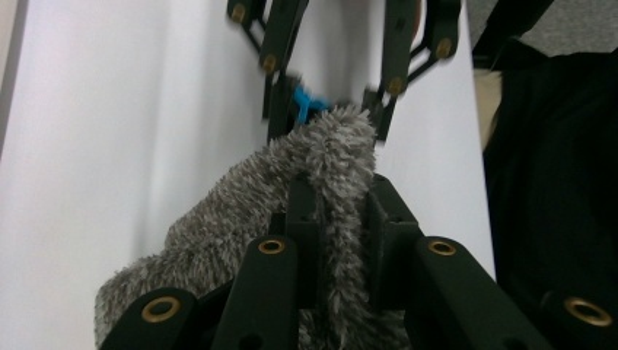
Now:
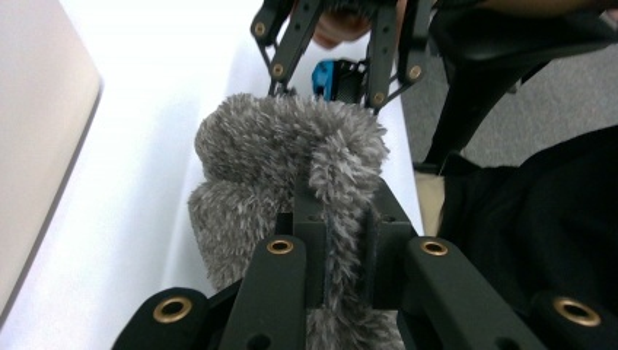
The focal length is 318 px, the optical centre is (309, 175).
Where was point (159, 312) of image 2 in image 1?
on the gripper
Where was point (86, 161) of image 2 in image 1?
[30, 76]
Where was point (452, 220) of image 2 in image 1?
[509, 128]
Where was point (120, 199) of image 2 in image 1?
[81, 125]
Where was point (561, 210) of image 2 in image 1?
out of view
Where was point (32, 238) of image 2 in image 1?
out of view
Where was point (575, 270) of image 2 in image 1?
out of view
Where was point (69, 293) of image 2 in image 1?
[41, 243]
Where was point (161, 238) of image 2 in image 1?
[139, 173]
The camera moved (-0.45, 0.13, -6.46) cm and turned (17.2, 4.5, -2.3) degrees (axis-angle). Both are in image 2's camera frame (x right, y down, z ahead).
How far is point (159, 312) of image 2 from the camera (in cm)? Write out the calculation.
In image 1: it moves with the camera, so can't triangulate
Depth by eye ≈ 5.6 cm
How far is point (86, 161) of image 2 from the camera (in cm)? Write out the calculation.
In image 1: (30, 76)
Lens distortion: small
Corrected for the turn = (30, 76) rotated by (-17.2, -4.5, 2.3) degrees = (2, 159)
Disparity in x = 2 - 86 = -84 px
Pixels from centre = 2 - 309 = -307 px
Depth = (focal length · move right - pixels from centre · move ahead) / disparity = (318 · (-0.45) - (-307) · (-6.46)) / (-84) = (-143.1 - 1983.22) / (-84) = -2126.32 / (-84) = 25.3 cm
